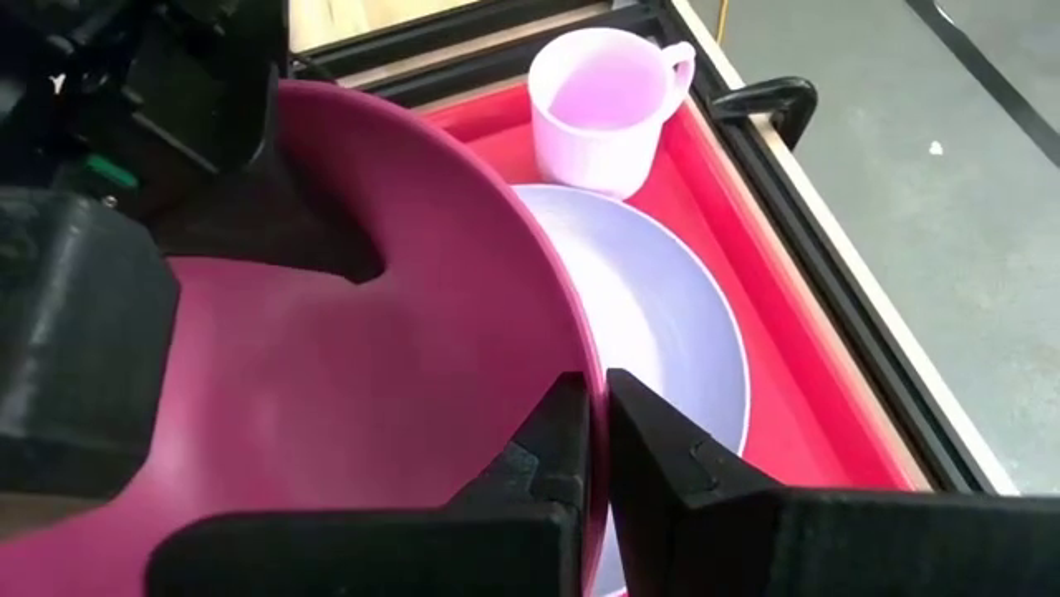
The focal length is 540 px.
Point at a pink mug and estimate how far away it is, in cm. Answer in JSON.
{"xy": [598, 101], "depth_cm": 39.0}
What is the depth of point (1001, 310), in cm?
134.7
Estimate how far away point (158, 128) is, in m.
0.084
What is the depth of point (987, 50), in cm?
173.6
